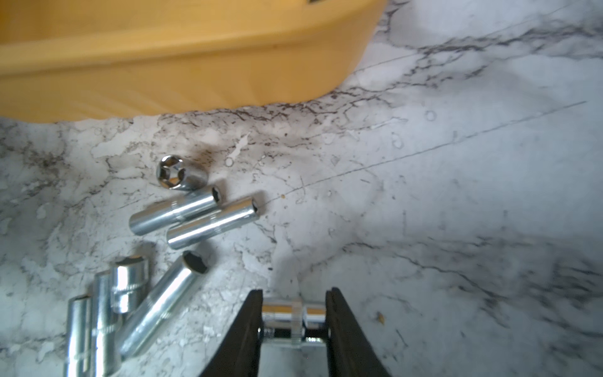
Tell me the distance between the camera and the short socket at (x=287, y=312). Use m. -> 0.092 m
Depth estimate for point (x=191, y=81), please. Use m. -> 0.083 m
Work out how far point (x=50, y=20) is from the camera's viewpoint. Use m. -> 0.141 m
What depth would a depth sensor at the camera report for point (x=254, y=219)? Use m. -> 0.110 m
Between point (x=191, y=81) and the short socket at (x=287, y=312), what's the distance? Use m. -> 0.097 m
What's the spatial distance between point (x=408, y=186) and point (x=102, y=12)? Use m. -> 0.217 m
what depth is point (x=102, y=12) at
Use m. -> 0.139 m
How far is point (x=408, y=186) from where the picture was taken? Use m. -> 0.111 m
